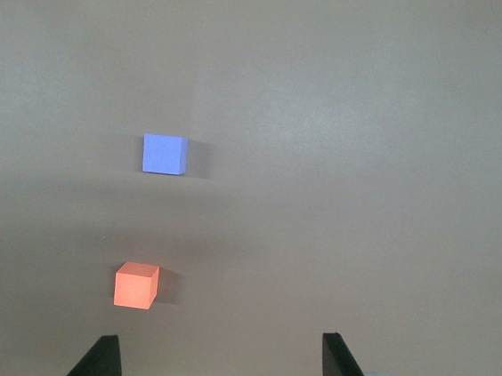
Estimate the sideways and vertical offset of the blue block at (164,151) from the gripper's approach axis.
11.4 cm to the left, then 11.5 cm up
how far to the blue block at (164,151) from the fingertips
Around 43.8 cm
